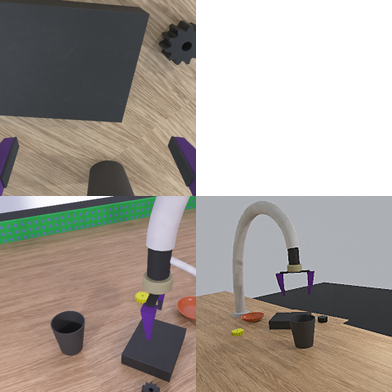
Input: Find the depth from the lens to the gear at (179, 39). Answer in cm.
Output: 21.1 centimetres
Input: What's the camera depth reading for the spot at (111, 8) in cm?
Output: 18.7 centimetres
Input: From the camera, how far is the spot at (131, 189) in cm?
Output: 31.7 centimetres
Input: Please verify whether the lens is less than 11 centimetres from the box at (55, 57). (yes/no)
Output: no
